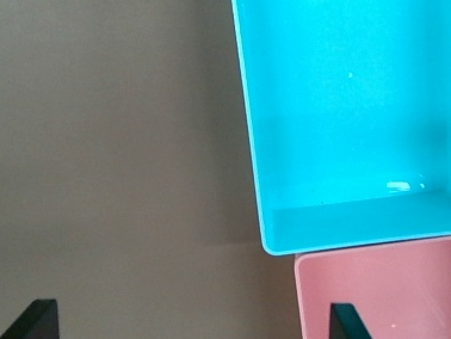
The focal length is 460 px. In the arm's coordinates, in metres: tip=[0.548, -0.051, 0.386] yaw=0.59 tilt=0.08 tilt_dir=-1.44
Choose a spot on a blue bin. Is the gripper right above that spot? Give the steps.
Blue bin: pixel (369, 66)
Going straight down, the gripper lands at: (227, 133)
Gap right in the image ≈ 0.163 m
Gap up in the image ≈ 0.078 m
Image right, in the arm's axes = (cos(yaw), sin(yaw)) = (cos(0.59), sin(0.59)) = (0.831, 0.556)
Image up, in the arm's axes = (-sin(yaw), cos(yaw)) = (-0.556, 0.831)
Move = gap right × image right + gap up × image up = 0.163 × (0.831, 0.556) + 0.078 × (-0.556, 0.831) = (0.092, 0.155) m
Target = tip + move = (0.548, -0.051) + (0.092, 0.155) = (0.640, 0.104) m
Distance to move = √(0.092² + 0.155²) = 0.180 m
Lined up (within 0.02 m)? 0.180 ≥ 0.02, so no
